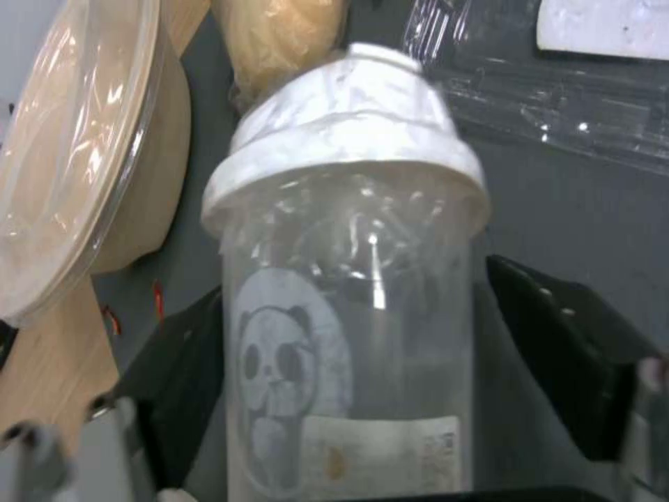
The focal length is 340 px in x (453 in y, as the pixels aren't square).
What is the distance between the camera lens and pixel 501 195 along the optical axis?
145 mm

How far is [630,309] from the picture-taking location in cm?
11.6

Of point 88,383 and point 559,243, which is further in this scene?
point 88,383

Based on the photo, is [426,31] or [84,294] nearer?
[426,31]

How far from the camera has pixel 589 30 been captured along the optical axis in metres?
0.140

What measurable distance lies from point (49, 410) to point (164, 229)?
0.481 feet

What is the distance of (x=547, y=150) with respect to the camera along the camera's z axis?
0.138 m

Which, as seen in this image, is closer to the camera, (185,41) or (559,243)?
(559,243)

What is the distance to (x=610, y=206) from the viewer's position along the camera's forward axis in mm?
125

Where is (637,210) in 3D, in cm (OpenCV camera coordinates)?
(11.0, -1.2, 12.1)

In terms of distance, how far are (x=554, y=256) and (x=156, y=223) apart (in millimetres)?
237

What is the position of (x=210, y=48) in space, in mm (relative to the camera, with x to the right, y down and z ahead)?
(-107, -134, 289)

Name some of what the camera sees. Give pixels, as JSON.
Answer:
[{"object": "clear white-capped bottle", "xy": [348, 292]}]

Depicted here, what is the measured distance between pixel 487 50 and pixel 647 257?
0.092 m

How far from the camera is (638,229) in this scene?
0.120 metres

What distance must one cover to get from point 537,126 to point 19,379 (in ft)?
1.345

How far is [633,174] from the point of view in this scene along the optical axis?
123 millimetres

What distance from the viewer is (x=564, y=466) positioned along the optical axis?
115 mm
